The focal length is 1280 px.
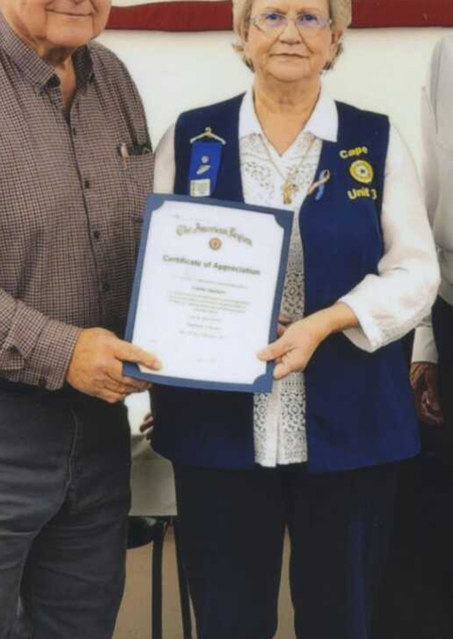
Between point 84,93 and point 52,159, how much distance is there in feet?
0.57

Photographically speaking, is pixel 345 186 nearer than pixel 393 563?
Yes

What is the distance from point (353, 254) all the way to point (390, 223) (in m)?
0.11

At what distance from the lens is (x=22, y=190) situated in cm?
207

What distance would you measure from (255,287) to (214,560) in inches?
19.8

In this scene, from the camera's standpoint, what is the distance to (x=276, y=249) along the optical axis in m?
2.05

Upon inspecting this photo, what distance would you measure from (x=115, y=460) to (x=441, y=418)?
71 cm

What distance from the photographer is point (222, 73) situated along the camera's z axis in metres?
4.79

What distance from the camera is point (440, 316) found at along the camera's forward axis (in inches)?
97.9

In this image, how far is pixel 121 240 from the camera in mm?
2190

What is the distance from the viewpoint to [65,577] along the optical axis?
2.34 metres

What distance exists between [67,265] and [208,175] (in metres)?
0.29

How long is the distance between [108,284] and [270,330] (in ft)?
1.00

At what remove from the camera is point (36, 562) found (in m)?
2.34

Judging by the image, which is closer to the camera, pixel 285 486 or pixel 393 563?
pixel 285 486

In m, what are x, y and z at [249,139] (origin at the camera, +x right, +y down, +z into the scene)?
(0.04, -0.31, 2.20)

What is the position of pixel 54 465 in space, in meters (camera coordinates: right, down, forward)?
(-0.29, 0.25, 2.21)

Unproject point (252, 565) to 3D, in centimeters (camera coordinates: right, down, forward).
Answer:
(5, 43, 223)

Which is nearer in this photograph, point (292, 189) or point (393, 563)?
point (292, 189)

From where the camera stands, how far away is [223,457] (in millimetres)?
2158

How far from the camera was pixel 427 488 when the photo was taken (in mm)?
2712
